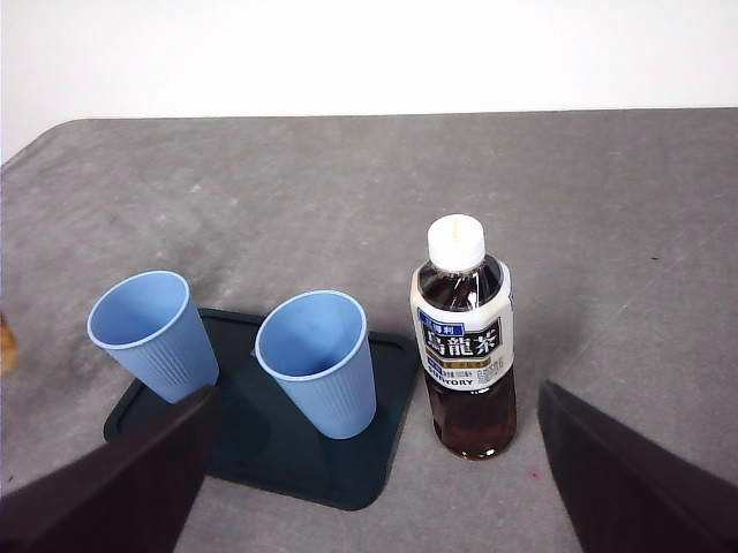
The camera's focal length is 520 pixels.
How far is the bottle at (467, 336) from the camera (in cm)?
31.0
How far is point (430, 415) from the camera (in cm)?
43.3
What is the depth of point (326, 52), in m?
0.74
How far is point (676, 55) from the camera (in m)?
0.63
